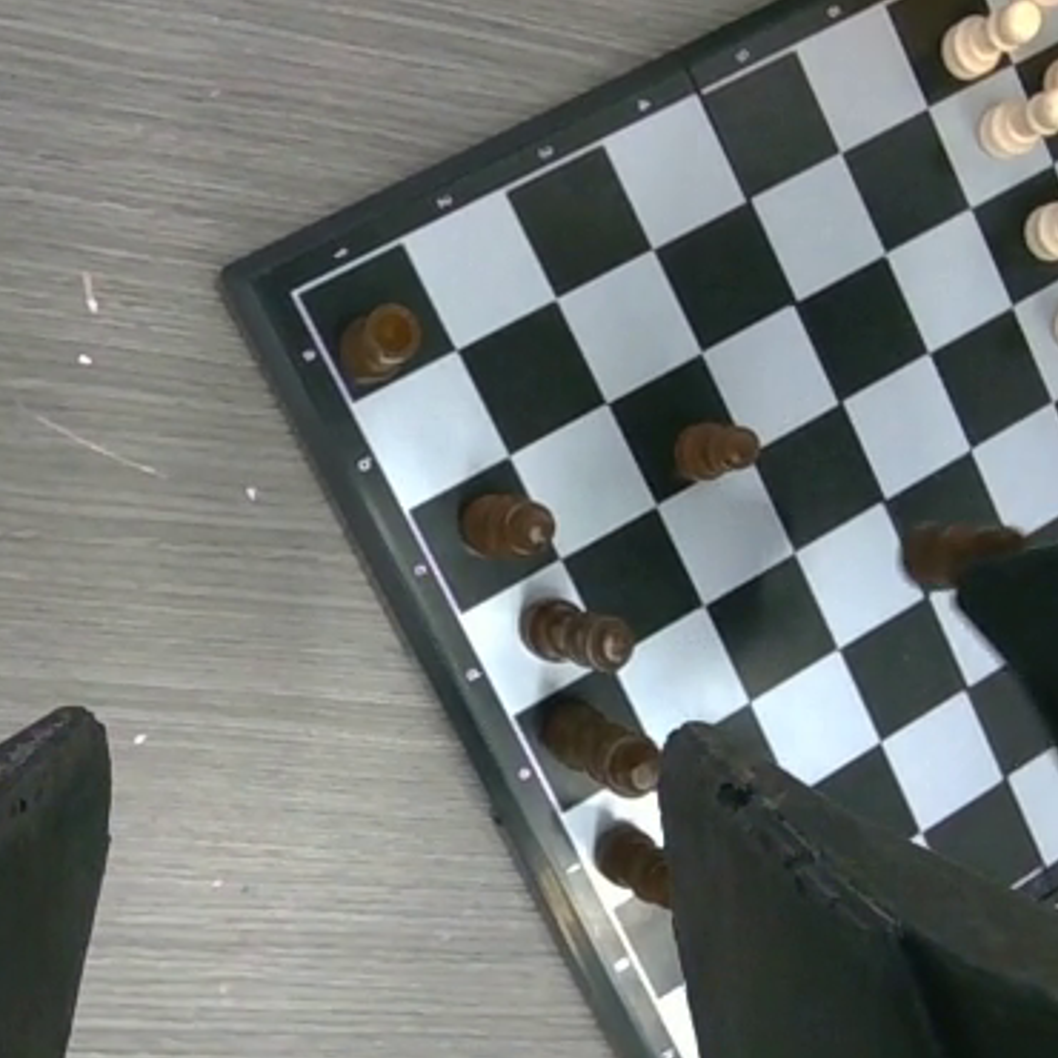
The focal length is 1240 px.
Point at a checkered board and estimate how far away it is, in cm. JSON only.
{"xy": [724, 253], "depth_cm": 34.3}
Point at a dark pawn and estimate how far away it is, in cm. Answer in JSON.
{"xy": [573, 639], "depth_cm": 30.6}
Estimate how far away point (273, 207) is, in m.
0.333
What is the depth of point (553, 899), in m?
0.346
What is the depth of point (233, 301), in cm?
31.8
